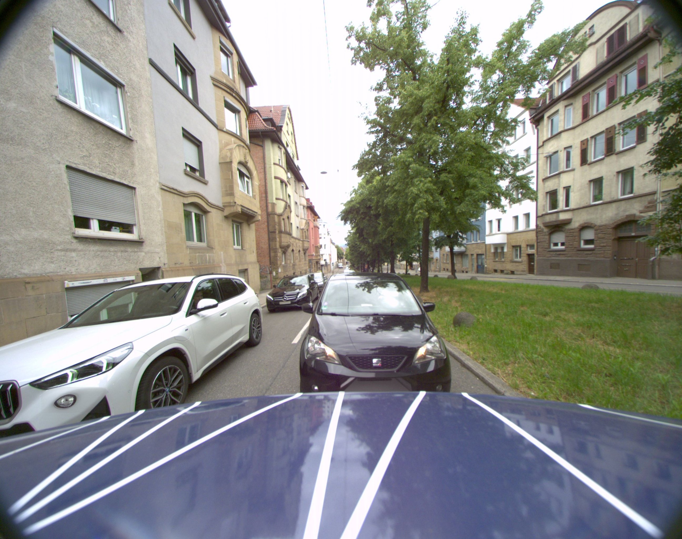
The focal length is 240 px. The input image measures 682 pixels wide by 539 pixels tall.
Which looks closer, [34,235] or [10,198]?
[10,198]

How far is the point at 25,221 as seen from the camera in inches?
196

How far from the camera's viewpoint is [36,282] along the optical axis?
5116mm

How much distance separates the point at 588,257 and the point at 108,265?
1098 inches

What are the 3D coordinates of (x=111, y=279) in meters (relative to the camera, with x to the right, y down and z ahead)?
(-6.41, 0.21, 6.65)

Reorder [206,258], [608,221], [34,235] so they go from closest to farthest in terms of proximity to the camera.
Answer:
[34,235]
[206,258]
[608,221]

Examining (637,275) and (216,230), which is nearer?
(216,230)

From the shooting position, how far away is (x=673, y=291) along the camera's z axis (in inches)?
432

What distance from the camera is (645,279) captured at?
15.2 meters

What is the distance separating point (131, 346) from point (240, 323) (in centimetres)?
200

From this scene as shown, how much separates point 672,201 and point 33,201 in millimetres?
12539

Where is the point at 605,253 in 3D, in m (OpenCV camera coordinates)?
(18.80, -1.33, 17.11)

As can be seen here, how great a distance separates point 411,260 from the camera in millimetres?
29041

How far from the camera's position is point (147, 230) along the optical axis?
315 inches

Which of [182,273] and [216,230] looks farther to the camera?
[216,230]

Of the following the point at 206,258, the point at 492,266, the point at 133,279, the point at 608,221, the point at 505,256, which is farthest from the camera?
the point at 492,266

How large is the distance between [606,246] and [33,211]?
28.0 meters

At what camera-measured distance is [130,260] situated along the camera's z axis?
288 inches

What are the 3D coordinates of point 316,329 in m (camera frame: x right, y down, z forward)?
(-0.32, 0.69, 2.90)

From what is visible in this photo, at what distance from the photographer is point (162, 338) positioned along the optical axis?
2.78 m

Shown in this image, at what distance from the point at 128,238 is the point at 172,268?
1.74 meters

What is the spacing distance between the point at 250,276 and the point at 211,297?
12635 mm

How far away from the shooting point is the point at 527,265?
24.6 metres
